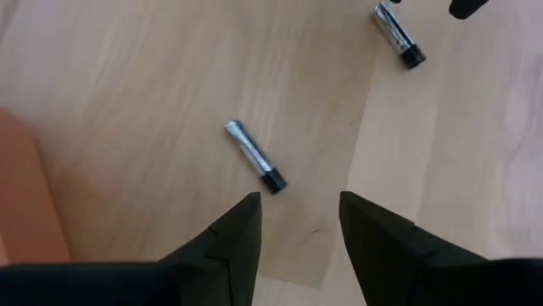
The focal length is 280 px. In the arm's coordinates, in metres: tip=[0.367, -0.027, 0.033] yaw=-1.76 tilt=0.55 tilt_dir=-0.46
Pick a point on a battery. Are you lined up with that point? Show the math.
Battery: at (272, 178)
Going straight down, the gripper lands at: (280, 201)
Gap right in the image ≈ -0.005 m
Gap up in the image ≈ 0.011 m
Image right, in the arm's axes = (cos(yaw), sin(yaw)) = (cos(-1.76), sin(-1.76)) = (-0.188, -0.982)
Image up, in the arm's axes = (-sin(yaw), cos(yaw)) = (0.982, -0.188)
Move = gap right × image right + gap up × image up = -0.005 × (-0.188, -0.982) + 0.011 × (0.982, -0.188) = (0.012, 0.003) m
Goal = tip + move = (0.367, -0.027) + (0.012, 0.003) = (0.379, -0.024) m
Length of the move = √(0.012² + 0.003²) = 0.012 m
Lined up (within 0.02 m)? 0.012 < 0.02, so yes
